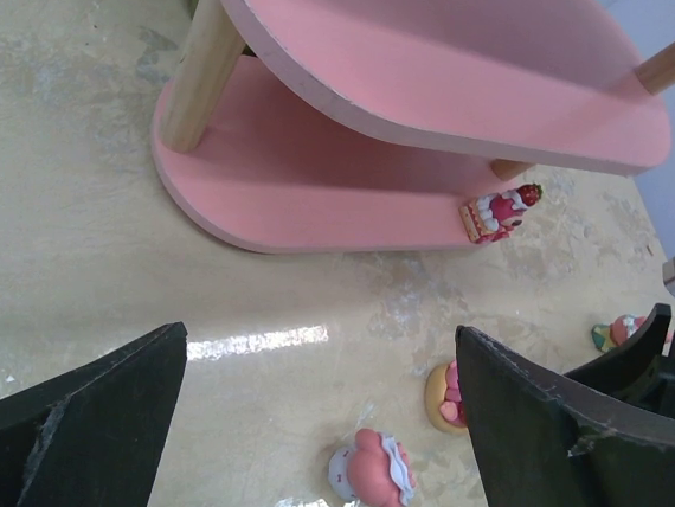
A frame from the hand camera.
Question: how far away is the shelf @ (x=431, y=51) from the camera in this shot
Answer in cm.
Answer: 24.8 cm.

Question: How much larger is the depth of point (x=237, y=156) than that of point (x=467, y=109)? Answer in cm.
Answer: 11.5 cm farther.

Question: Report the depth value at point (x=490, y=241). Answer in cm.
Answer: 47.0 cm.

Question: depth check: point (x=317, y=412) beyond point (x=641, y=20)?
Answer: nope

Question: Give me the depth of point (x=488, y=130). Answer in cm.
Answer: It's about 24.8 cm away.

